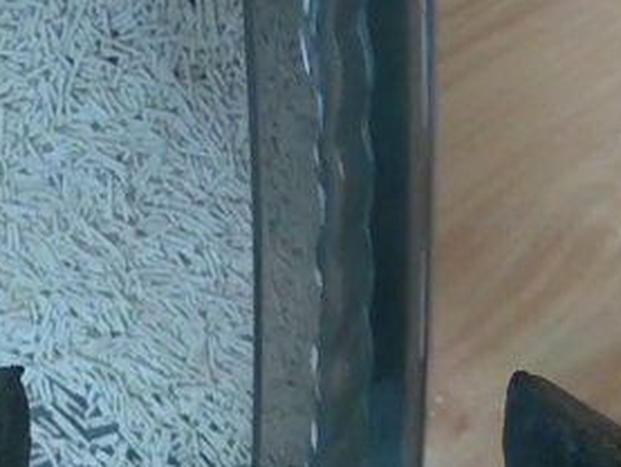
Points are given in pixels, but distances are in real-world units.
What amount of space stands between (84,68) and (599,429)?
162mm

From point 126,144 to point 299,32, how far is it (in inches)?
2.10

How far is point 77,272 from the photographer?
25.9 cm

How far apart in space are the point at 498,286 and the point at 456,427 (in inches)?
1.76

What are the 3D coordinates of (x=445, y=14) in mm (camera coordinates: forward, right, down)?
(225, 30, -50)

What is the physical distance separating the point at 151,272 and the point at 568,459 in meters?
0.158

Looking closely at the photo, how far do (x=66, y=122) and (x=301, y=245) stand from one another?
0.067 m

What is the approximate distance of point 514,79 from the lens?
230 millimetres

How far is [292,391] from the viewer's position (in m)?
0.262

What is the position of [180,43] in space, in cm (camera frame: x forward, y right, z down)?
(23.3, -3.1, -4.5)

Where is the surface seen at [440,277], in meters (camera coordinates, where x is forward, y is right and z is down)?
(0.250, 0.033, 0.011)

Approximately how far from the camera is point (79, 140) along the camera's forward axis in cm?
24.5

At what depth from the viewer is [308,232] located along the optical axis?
0.245 metres

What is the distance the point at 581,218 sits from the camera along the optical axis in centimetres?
24.2

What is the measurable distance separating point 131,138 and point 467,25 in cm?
8.6

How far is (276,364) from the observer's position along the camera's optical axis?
26.1cm

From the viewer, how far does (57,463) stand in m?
0.282

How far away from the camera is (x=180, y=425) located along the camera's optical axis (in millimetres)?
272
